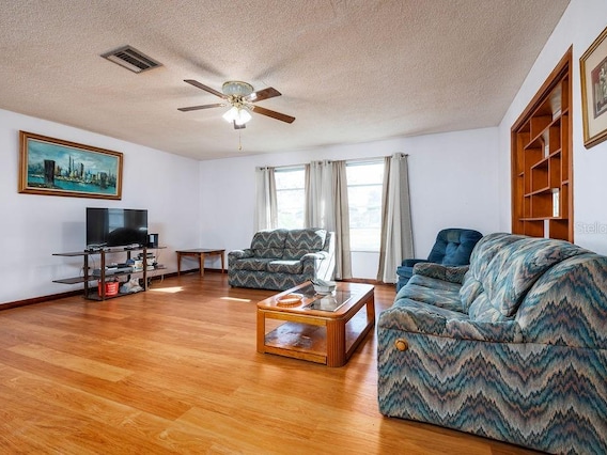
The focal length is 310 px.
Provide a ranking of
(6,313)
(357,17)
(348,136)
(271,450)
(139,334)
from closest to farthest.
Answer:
(271,450) → (357,17) → (139,334) → (6,313) → (348,136)

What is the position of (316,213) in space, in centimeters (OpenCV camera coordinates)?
(23, -26, 564)

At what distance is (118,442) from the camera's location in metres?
1.47

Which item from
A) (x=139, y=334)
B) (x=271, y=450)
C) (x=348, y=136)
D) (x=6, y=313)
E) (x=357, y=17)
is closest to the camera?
(x=271, y=450)

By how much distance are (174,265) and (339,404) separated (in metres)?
5.19

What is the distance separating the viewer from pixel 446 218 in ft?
16.1

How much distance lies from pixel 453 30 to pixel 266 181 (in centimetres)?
423

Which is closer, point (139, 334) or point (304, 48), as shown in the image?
point (304, 48)

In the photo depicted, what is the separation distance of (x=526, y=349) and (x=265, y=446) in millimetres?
1262

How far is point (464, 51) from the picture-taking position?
2.52 m

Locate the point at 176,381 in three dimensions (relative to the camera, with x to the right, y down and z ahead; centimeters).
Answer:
(-83, 101, 204)

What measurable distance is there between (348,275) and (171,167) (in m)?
3.97

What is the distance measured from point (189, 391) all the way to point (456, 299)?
2.10 m

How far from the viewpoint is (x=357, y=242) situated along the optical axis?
554 cm

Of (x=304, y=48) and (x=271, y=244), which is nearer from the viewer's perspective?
(x=304, y=48)

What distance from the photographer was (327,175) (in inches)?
220

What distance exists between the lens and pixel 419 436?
153 centimetres

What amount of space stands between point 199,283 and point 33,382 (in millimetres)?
3397

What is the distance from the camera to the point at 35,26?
2.10 m

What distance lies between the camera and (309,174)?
5699 millimetres

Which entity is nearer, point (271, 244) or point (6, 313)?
point (6, 313)

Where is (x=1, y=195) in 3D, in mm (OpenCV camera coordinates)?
(-3628, -379, 3689)

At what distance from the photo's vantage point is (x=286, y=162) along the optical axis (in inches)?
236
